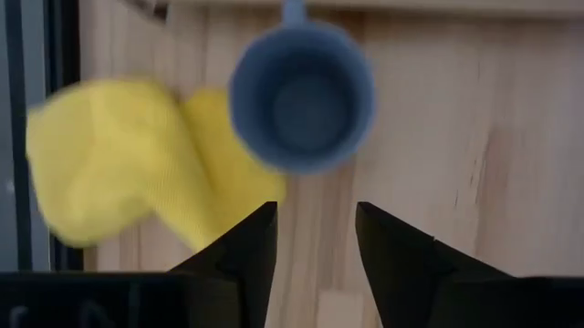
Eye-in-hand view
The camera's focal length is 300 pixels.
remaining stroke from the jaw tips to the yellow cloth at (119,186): 4.1 inches
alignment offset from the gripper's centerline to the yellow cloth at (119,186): Left: 5.6 inches, down: 1.3 inches
